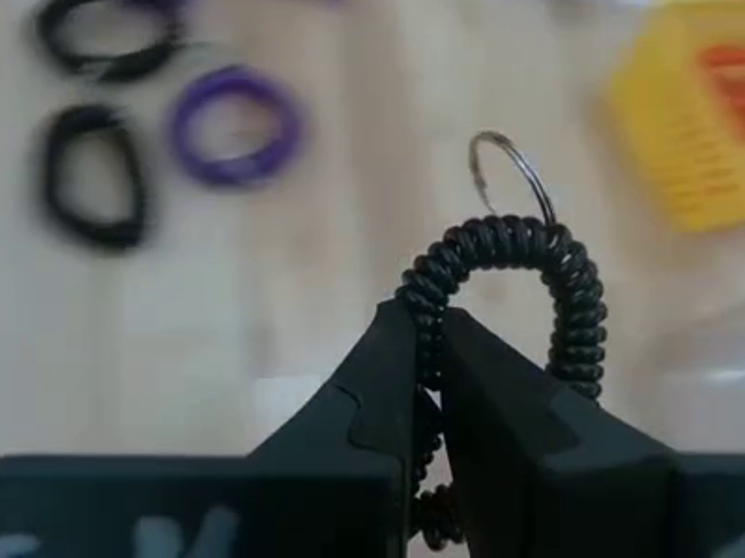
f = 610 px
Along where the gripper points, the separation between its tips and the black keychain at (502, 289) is thirteen centimetres.
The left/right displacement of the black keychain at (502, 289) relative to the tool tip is five centimetres right.
